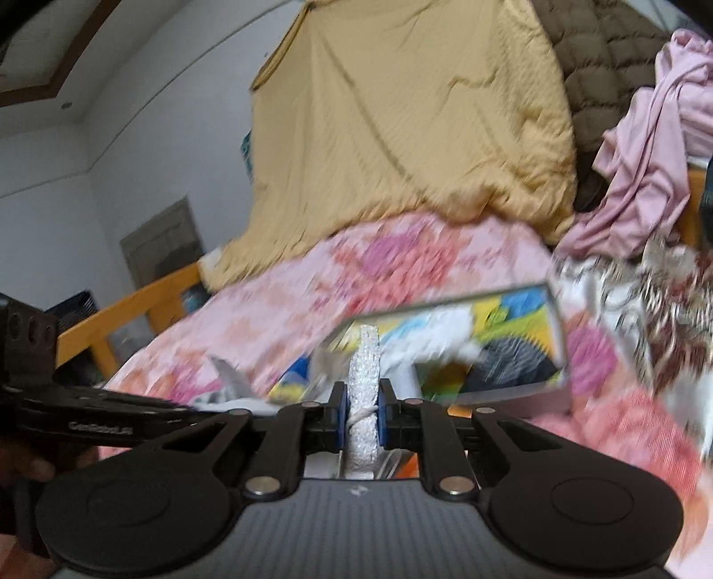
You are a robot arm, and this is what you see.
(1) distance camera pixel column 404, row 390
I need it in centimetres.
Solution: 29.0cm
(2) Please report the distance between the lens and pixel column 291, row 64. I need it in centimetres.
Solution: 107.4cm
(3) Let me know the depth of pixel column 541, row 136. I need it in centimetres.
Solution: 57.1cm
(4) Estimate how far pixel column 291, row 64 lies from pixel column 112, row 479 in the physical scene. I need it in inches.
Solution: 58.6in
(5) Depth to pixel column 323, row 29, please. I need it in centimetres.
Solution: 95.8cm
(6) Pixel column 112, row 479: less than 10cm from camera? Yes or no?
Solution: yes
